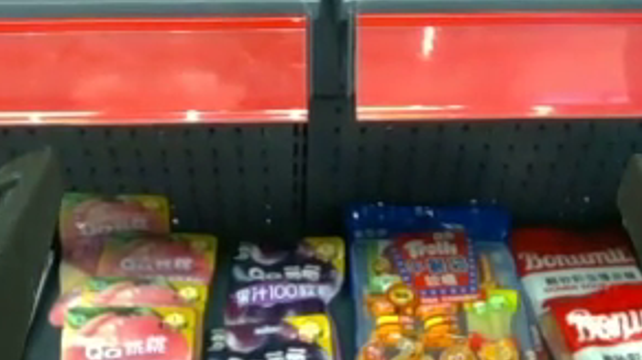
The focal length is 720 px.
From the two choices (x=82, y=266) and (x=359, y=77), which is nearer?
(x=359, y=77)

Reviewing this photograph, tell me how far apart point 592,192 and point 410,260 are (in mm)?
224

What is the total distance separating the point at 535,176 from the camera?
0.735 meters

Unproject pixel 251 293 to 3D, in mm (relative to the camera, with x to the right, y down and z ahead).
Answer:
(-65, 107, 666)

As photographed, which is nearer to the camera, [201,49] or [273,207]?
[201,49]

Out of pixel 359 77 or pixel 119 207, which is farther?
pixel 119 207

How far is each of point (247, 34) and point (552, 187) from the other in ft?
1.804

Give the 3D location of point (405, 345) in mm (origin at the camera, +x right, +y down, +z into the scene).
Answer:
(71, 142, 607)

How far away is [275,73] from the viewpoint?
0.896 feet

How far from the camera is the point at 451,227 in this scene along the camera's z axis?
70.9cm

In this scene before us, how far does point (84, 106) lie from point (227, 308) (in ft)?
1.352

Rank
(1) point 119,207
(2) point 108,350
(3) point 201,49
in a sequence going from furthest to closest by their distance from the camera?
(1) point 119,207 > (2) point 108,350 > (3) point 201,49

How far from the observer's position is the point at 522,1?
276mm

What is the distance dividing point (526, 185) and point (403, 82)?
500 millimetres

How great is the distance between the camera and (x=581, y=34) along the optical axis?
0.903 feet

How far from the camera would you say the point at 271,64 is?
0.893 feet

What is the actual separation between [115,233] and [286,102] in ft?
1.622

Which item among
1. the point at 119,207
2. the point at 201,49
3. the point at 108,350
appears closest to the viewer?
the point at 201,49

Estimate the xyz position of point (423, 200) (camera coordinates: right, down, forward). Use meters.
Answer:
(0.104, 0.023, 0.743)

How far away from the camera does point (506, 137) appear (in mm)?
698

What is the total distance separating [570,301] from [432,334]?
135 millimetres

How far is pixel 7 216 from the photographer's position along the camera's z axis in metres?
0.102

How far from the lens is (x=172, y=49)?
0.268 metres
